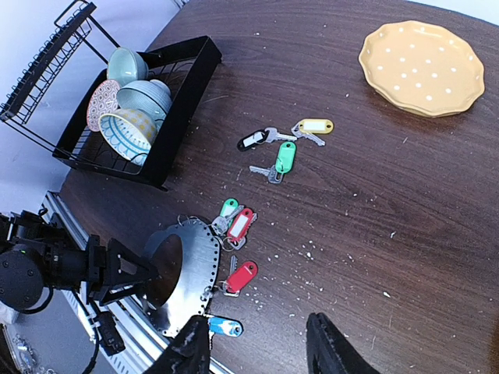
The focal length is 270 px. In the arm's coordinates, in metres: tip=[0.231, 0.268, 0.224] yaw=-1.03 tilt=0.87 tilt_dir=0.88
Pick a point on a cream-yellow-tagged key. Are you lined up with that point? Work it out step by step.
Cream-yellow-tagged key: pixel (316, 125)
Where the gripper would land if lowered straight down: (326, 300)
Error right in the picture ≈ 0.011 m, after correcting for the viewing angle (in raw pixels, the point is left of the landing spot)
Error up in the picture ≈ 0.227 m
Picture right, in the arm's axes = (cos(yaw), sin(yaw)) = (cos(-1.03), sin(-1.03)) = (0.515, -0.857)
Picture up, in the arm's axes = (-sin(yaw), cos(yaw)) = (0.857, 0.515)
Move = error right · picture right + error up · picture up = 0.011 · (0.515, -0.857) + 0.227 · (0.857, 0.515) = (0.200, 0.107) m
New position = tip + move = (0.231, 0.268) + (0.200, 0.107) = (0.431, 0.375) m
Length of the move = √(0.200² + 0.107²) = 0.227 m
Lined up (within 0.02 m)? 0.227 ≥ 0.02, so no
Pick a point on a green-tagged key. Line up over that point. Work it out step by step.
Green-tagged key: pixel (228, 207)
Where the gripper would land if lowered straight down: (326, 300)
Error right in the picture ≈ -0.122 m
Error up in the picture ≈ 0.128 m
Picture right, in the arm's axes = (cos(yaw), sin(yaw)) = (cos(-1.03), sin(-1.03)) = (0.515, -0.857)
Picture up, in the arm's axes = (-sin(yaw), cos(yaw)) = (0.857, 0.515)
Move = error right · picture right + error up · picture up = -0.122 · (0.515, -0.857) + 0.128 · (0.857, 0.515) = (0.047, 0.170) m
New position = tip + move = (0.231, 0.268) + (0.047, 0.170) = (0.278, 0.438) m
Length of the move = √(0.047² + 0.170²) = 0.176 m
Already lined up (within 0.02 m)? 0.176 ≥ 0.02, so no
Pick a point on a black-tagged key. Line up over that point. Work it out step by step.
Black-tagged key: pixel (251, 140)
Where the gripper would land if lowered straight down: (326, 300)
Error right in the picture ≈ -0.085 m
Error up in the picture ≈ 0.225 m
Picture right, in the arm's axes = (cos(yaw), sin(yaw)) = (cos(-1.03), sin(-1.03)) = (0.515, -0.857)
Picture up, in the arm's axes = (-sin(yaw), cos(yaw)) = (0.857, 0.515)
Move = error right · picture right + error up · picture up = -0.085 · (0.515, -0.857) + 0.225 · (0.857, 0.515) = (0.149, 0.189) m
New position = tip + move = (0.231, 0.268) + (0.149, 0.189) = (0.380, 0.457) m
Length of the move = √(0.149² + 0.189²) = 0.241 m
Already lined up (within 0.02 m)? 0.241 ≥ 0.02, so no
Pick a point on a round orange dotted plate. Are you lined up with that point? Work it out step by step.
Round orange dotted plate: pixel (425, 65)
Where the gripper would land if lowered straight down: (326, 300)
Error right in the picture ≈ 0.199 m
Error up in the picture ≈ 0.295 m
Picture right, in the arm's axes = (cos(yaw), sin(yaw)) = (cos(-1.03), sin(-1.03)) = (0.515, -0.857)
Picture up, in the arm's axes = (-sin(yaw), cos(yaw)) = (0.857, 0.515)
Move = error right · picture right + error up · picture up = 0.199 · (0.515, -0.857) + 0.295 · (0.857, 0.515) = (0.355, -0.019) m
New position = tip + move = (0.231, 0.268) + (0.355, -0.019) = (0.586, 0.249) m
Length of the move = √(0.355² + (-0.019)²) = 0.356 m
Lined up (within 0.02 m)? 0.356 ≥ 0.02, so no
